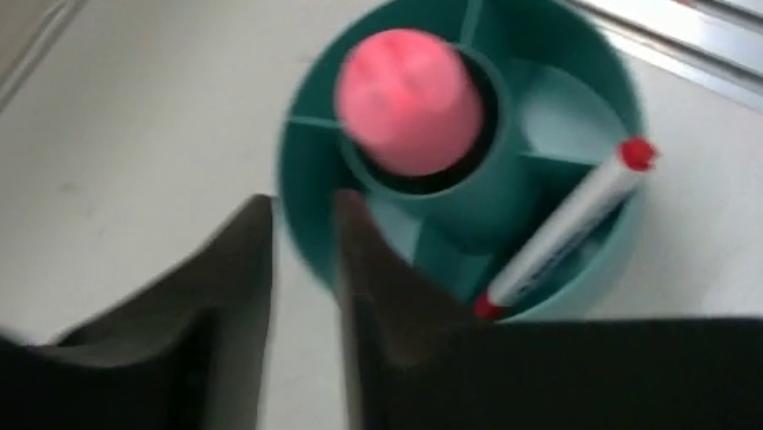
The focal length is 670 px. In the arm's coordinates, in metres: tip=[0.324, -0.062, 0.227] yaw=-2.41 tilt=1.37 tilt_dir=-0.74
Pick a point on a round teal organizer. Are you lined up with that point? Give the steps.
Round teal organizer: at (552, 78)
Going straight down, the gripper lands at: (512, 341)
Error right in the image ≈ 0.042 m
Error up in the image ≈ 0.113 m
Image right, in the arm's axes = (cos(yaw), sin(yaw)) = (cos(-2.41), sin(-2.41)) = (-0.744, -0.668)
Image up, in the arm's axes = (-sin(yaw), cos(yaw)) = (0.668, -0.744)
Move = error right × image right + error up × image up = 0.042 × (-0.744, -0.668) + 0.113 × (0.668, -0.744) = (0.044, -0.112) m
Goal = tip + move = (0.324, -0.062) + (0.044, -0.112) = (0.368, -0.174) m
Distance to move = √(0.044² + (-0.112)²) = 0.120 m
Lined up (within 0.02 m)? 0.120 ≥ 0.02, so no
